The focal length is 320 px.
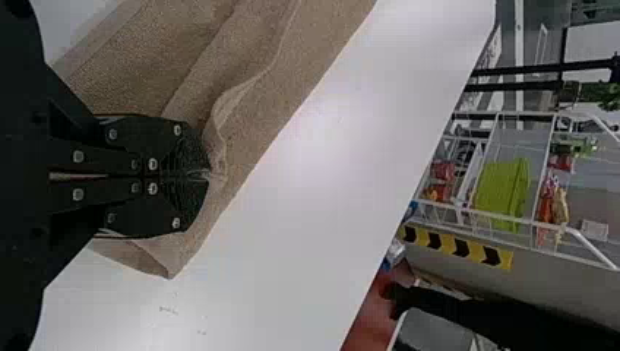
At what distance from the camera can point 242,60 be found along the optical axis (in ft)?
0.92

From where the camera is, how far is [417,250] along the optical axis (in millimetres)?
2594

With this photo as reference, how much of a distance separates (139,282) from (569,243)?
2219mm

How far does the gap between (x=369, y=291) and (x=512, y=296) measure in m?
1.04

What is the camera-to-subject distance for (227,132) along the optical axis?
0.28 metres

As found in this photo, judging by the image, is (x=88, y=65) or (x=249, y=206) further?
(x=249, y=206)

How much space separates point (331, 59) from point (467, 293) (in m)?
2.82

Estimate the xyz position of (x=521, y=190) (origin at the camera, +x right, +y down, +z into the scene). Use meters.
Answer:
(1.054, 0.085, 1.608)

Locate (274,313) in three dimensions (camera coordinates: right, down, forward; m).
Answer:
(-0.047, 0.163, 0.369)

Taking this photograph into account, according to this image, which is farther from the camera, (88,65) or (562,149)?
(562,149)

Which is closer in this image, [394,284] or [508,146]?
[508,146]

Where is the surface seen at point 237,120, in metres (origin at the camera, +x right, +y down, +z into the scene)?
(-0.071, -0.049, 0.291)

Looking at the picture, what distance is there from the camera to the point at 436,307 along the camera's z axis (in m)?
2.42

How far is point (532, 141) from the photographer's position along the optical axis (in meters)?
2.03

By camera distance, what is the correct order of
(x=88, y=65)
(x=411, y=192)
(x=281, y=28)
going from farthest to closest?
(x=411, y=192)
(x=281, y=28)
(x=88, y=65)

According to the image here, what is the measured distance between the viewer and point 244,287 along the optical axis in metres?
0.33

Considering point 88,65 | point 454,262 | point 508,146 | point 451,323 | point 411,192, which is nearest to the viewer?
point 88,65

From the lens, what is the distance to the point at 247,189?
1.041ft

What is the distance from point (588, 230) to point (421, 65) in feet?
6.75

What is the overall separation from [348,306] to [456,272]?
232.7 centimetres

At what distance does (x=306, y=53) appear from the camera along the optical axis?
344 millimetres

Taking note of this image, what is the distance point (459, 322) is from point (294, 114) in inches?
100.13

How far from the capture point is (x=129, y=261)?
228 mm
